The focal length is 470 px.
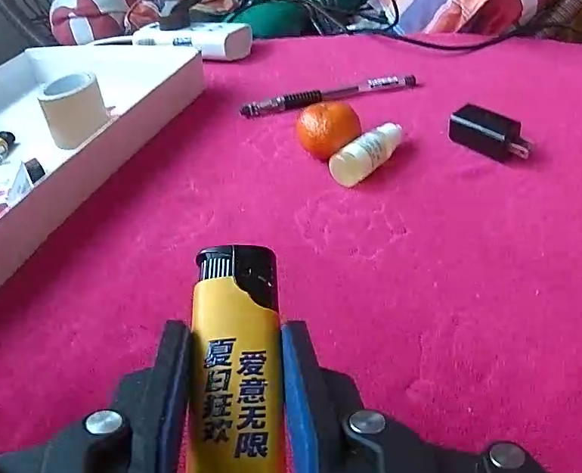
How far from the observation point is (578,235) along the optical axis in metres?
0.225

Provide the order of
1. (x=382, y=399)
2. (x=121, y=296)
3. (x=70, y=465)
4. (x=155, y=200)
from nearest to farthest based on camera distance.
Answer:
(x=70, y=465), (x=382, y=399), (x=121, y=296), (x=155, y=200)

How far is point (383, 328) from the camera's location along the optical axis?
0.660 feet

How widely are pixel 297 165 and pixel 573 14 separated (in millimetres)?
387

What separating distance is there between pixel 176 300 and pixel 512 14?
1.406 ft

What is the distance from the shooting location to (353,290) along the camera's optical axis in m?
0.218

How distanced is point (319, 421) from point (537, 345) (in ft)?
0.476

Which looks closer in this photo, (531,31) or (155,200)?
(155,200)

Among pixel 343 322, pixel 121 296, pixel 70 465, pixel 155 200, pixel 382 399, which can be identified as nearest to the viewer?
pixel 70 465

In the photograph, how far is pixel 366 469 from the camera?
7.4cm

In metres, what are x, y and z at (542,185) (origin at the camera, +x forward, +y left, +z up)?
(0.257, -0.156, 0.029)

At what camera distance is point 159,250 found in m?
0.250

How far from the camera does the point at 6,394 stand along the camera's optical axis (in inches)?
7.21

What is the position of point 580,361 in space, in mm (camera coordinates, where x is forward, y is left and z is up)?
(172, -129, -56)

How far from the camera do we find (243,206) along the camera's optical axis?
271mm

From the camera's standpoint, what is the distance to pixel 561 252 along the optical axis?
219mm

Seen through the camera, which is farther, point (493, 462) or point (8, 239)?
point (8, 239)

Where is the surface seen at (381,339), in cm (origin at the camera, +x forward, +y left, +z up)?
(19.6, -3.9, -4.4)

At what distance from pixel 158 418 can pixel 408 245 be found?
0.589ft

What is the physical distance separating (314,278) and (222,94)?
221 millimetres

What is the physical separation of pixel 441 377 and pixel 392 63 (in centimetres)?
30.9

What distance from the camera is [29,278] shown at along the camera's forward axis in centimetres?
23.9

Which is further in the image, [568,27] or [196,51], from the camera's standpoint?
[568,27]
